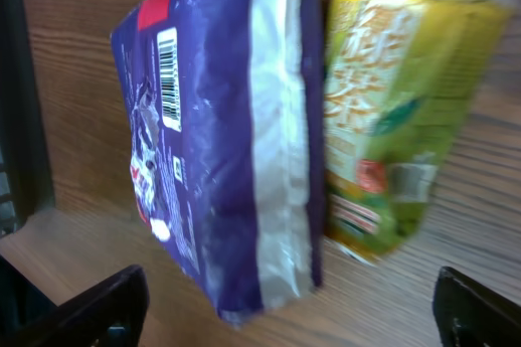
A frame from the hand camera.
Do we move right or left to line up with the packet at (216, 44)?

left

gripper pushed 2 centimeters where it points... still short of the packet at (216, 44)? Yes or no?

yes

How much do I need to move up or down, in my own frame, to center the gripper on the packet at (216, 44)? In cm, please. Just the number. Count up as positive.

6.3

